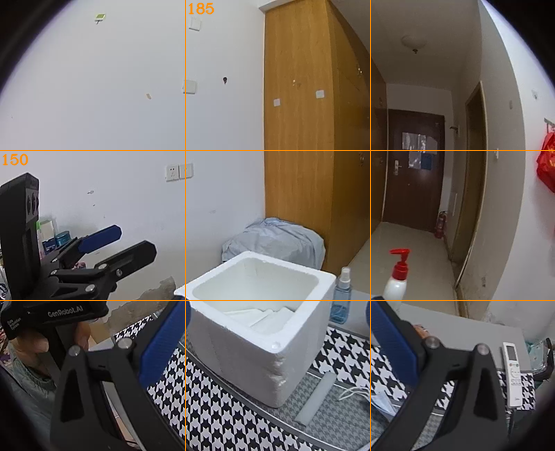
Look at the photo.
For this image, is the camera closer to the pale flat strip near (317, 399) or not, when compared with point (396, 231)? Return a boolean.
True
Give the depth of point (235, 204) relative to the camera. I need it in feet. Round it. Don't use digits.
Five feet
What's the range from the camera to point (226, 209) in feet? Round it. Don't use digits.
Five feet
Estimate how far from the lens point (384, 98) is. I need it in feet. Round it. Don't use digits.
Nine feet
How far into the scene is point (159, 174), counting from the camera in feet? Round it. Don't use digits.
Three feet
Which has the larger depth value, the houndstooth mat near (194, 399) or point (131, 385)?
The houndstooth mat near (194, 399)
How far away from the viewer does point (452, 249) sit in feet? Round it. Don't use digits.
Seven feet
